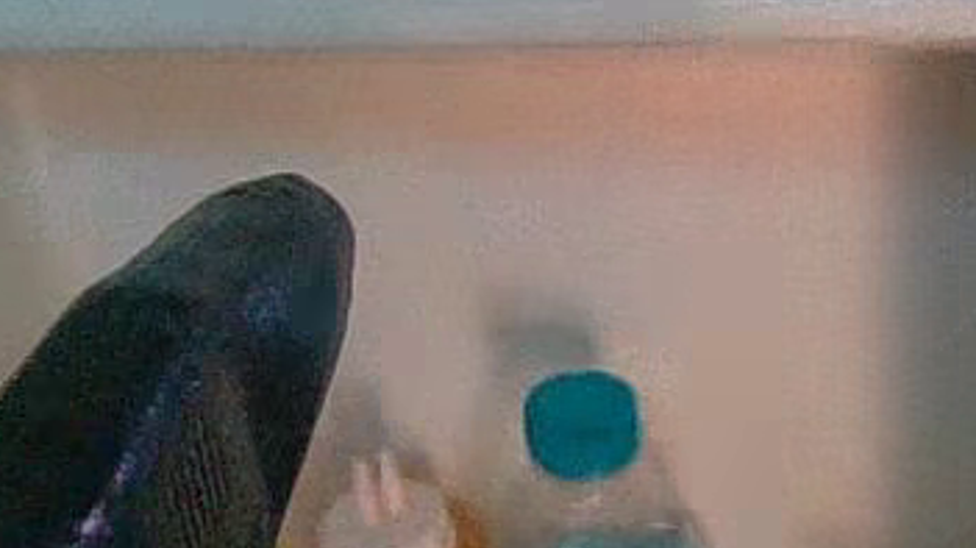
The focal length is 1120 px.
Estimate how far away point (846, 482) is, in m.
0.285
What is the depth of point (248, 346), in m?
0.076
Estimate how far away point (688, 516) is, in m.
0.300
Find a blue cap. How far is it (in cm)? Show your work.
Position in the image: (582, 418)
Endpoints: (526, 425), (638, 425)
Size in the image = 638 − 526 = 112 px
True size ≈ 2.6 cm
Depth = focal length × true size / size in the image = 1120 × 2.6 / 112 = 26.0 cm
